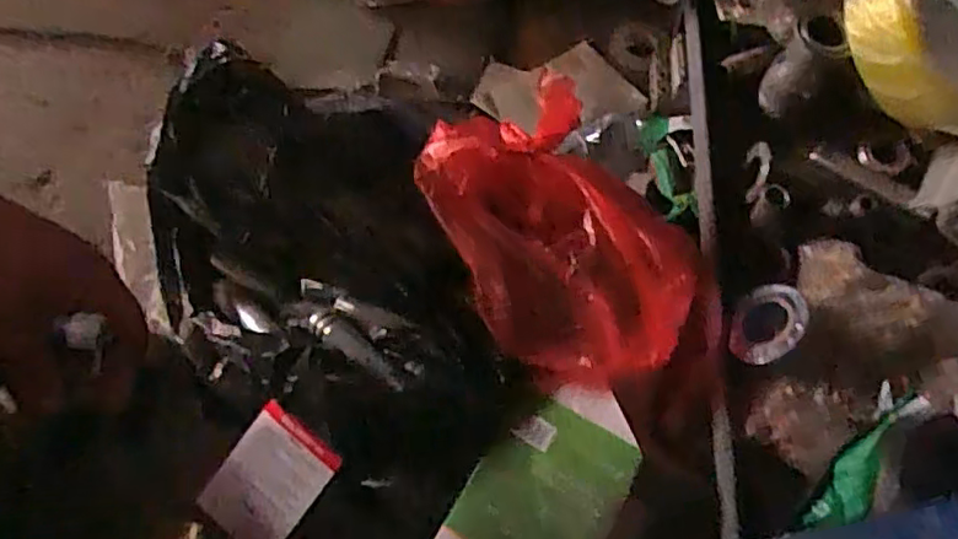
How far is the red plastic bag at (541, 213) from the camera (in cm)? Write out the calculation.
Edge pixels: (482, 114), (616, 390)
Actual span ≈ 21.8 cm
Apparent span = √((616 - 482)² + (390 - 114)²) = 307 px
Focal length ≈ 720 px
Distance from the camera = focal length × actual span / apparent span = 720 × 21.8 / 307 = 51.1 cm
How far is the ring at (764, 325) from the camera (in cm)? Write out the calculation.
Edge pixels: (767, 285), (767, 366)
Actual span ≈ 5.5 cm
Apparent span = 366 - 285 = 81 px
Distance from the camera = focal length × actual span / apparent span = 720 × 5.5 / 81 = 48.9 cm
